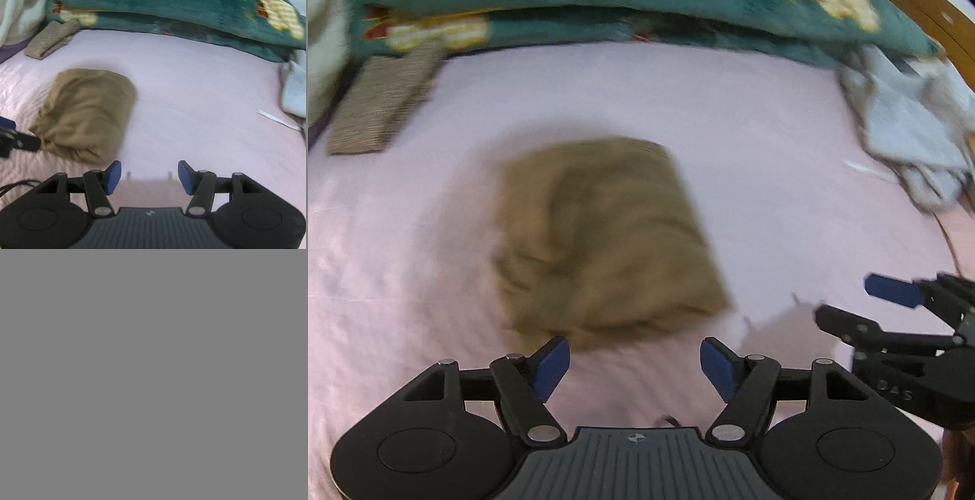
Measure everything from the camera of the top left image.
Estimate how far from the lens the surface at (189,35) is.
Somewhere near 52.1 centimeters.
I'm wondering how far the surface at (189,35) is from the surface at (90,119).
48.0 centimeters
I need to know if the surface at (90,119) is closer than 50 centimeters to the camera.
Yes
